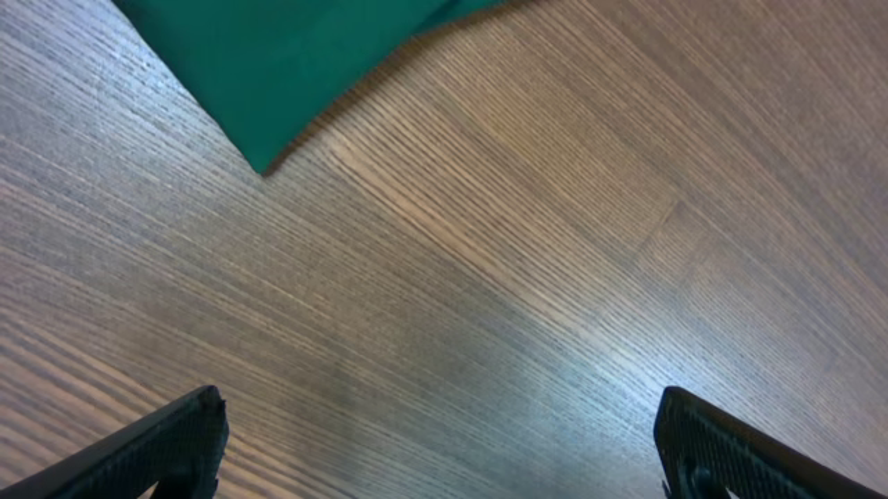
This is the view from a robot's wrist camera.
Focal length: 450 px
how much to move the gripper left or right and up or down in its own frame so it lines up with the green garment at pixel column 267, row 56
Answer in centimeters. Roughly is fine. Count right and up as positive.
-6, 6

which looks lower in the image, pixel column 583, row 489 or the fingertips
pixel column 583, row 489

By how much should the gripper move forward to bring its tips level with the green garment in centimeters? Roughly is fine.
10

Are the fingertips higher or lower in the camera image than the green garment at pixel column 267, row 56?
lower

